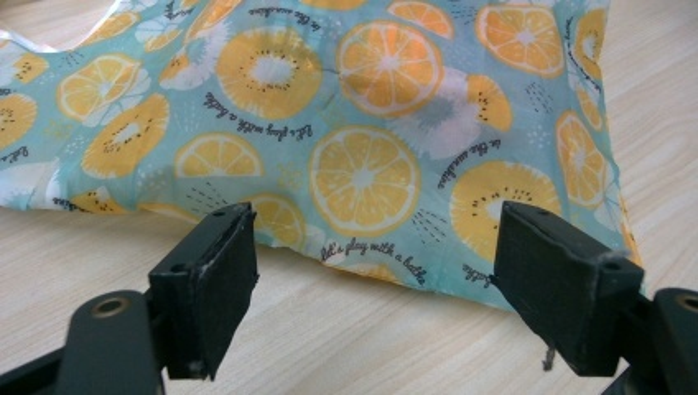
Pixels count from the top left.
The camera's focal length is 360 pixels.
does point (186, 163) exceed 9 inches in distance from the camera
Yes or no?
No.
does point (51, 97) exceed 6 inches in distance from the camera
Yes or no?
Yes.
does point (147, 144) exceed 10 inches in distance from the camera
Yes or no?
No.
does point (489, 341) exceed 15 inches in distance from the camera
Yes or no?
No.
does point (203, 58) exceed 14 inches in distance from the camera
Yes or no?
No.
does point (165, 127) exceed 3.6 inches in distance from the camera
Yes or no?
Yes.
